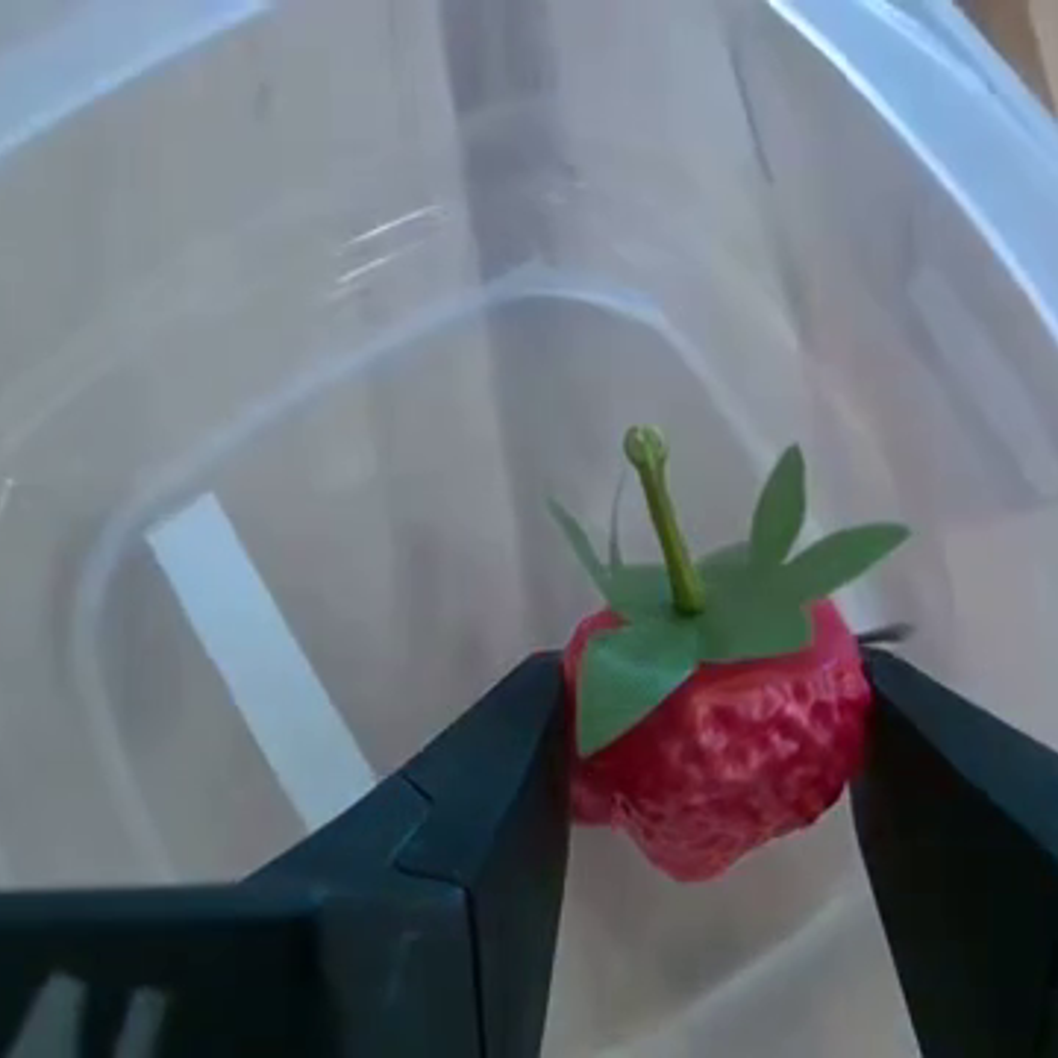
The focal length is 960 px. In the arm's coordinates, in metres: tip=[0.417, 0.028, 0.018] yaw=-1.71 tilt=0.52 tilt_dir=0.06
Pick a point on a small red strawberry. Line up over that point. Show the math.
Small red strawberry: pixel (721, 739)
Where the gripper would land: (725, 695)
Gap right in the image ~ 0.001 m
Gap up in the image ~ -0.004 m
Image right, in the arm's axes = (cos(yaw), sin(yaw)) = (cos(-1.71), sin(-1.71)) = (-0.139, -0.990)
Image up, in the arm's axes = (-sin(yaw), cos(yaw)) = (0.990, -0.139)
Move = gap right * image right + gap up * image up = 0.001 * (-0.139, -0.990) + (-0.004) * (0.990, -0.139) = (-0.004, 0.000) m
Target = tip + move = (0.417, 0.028) + (-0.004, 0.000) = (0.413, 0.028) m
Distance to move = sqrt((-0.004)**2 + 0.000**2) = 0.004 m
Lined up before the move (within 0.02 m)? 0.004 < 0.02, so yes
